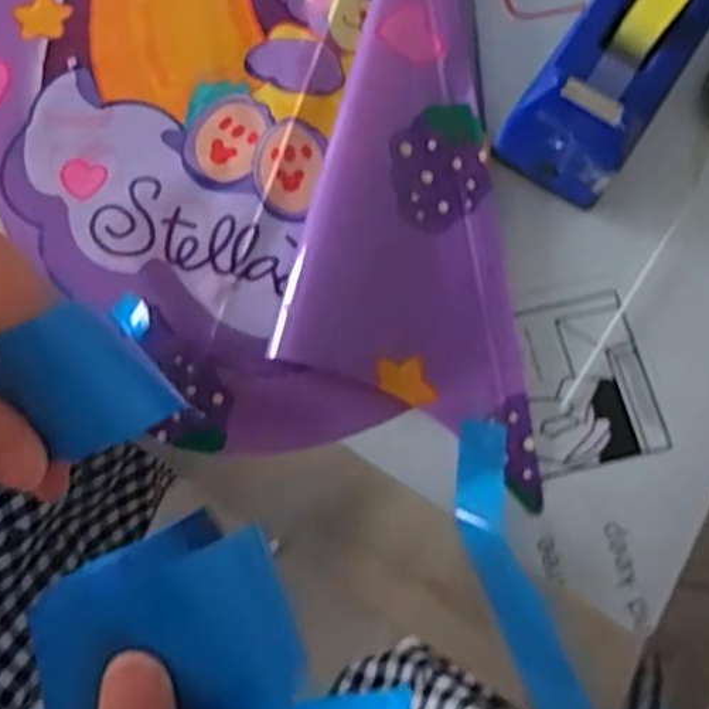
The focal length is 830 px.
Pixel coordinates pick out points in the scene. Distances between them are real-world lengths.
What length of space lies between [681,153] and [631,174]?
0.036 meters

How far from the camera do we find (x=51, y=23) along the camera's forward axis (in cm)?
51.8

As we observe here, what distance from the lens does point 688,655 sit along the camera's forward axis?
0.835 m

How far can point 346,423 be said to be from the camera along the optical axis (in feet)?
1.585

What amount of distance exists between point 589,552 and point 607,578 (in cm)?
1.5

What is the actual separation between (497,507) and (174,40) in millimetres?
350

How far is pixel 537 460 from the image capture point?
1.591 feet

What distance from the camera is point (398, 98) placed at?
19.90 inches

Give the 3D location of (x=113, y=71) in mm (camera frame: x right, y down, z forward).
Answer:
(-157, -183, 512)

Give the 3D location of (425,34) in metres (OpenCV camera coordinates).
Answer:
(0.045, -0.205, 0.512)

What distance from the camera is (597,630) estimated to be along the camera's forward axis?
474 millimetres

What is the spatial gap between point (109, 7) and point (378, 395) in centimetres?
31.0

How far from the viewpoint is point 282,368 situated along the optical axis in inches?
19.00

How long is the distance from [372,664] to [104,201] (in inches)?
12.91

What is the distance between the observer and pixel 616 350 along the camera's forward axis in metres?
0.500

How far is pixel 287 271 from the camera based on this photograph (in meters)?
0.496

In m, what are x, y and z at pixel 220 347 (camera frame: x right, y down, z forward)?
(-0.078, -0.006, 0.483)

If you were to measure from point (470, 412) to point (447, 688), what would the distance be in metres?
0.152
